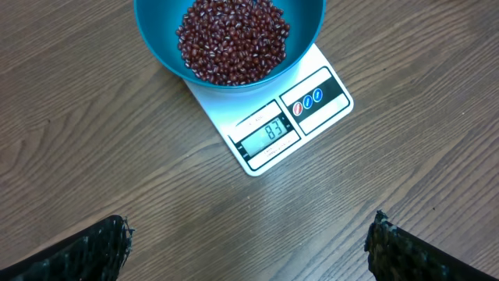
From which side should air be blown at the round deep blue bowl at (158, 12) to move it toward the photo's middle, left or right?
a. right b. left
b
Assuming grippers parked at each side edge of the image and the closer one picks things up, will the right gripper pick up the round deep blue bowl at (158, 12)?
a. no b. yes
a
